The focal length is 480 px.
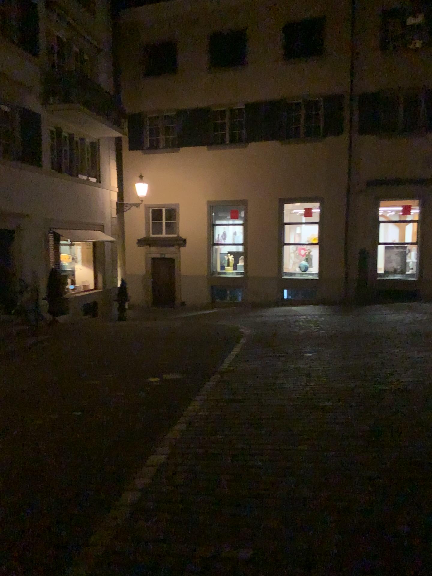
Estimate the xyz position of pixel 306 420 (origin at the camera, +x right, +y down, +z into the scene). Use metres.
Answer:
(0.88, 1.34, 4.60)

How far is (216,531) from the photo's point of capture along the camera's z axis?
278 centimetres

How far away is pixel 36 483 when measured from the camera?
3.41m

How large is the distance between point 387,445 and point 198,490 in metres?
1.64

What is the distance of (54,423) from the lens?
181 inches

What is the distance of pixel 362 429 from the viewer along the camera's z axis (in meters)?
4.26

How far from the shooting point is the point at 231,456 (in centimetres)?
384

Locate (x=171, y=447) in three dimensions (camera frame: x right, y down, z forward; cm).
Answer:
(-38, 142, 408)

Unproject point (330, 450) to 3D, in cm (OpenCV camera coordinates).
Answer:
(94, 137, 388)

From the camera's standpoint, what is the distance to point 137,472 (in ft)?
11.8

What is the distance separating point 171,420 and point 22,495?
1.76 meters

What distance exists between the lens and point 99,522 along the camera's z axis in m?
2.87

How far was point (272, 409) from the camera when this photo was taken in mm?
4977

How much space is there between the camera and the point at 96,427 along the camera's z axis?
14.9ft
